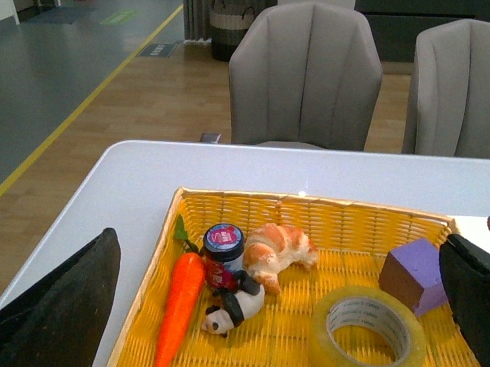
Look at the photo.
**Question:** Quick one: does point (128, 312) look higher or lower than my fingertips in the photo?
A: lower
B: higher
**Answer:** A

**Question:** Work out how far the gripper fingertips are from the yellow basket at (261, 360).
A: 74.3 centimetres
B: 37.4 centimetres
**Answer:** B

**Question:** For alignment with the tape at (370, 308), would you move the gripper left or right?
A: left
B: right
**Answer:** B

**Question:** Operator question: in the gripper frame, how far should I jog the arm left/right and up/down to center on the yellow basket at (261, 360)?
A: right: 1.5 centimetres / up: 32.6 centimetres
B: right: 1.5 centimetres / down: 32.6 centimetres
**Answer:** B

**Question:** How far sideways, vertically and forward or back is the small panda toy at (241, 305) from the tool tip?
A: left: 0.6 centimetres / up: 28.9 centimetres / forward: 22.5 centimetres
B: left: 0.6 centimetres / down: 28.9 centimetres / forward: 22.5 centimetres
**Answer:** B

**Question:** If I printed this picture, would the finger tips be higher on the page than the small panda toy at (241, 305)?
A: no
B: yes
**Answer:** B

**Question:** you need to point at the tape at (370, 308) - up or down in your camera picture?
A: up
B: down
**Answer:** B

